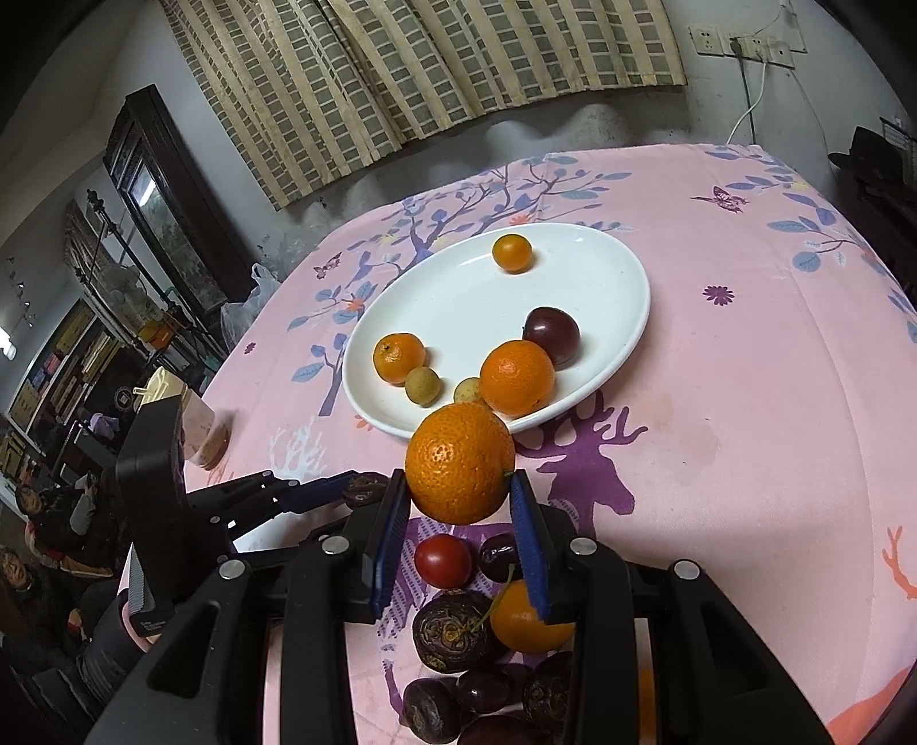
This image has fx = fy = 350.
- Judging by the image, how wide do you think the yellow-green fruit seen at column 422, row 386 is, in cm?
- Around 2.5 centimeters
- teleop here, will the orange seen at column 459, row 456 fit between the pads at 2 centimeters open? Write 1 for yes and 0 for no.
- 0
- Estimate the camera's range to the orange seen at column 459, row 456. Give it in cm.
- Around 11.2 centimeters
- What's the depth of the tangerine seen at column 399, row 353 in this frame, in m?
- Around 0.268 meters
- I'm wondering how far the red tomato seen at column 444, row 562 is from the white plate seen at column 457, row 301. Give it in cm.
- Around 24.6 centimeters
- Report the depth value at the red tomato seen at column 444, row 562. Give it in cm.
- Around 16.3 centimeters
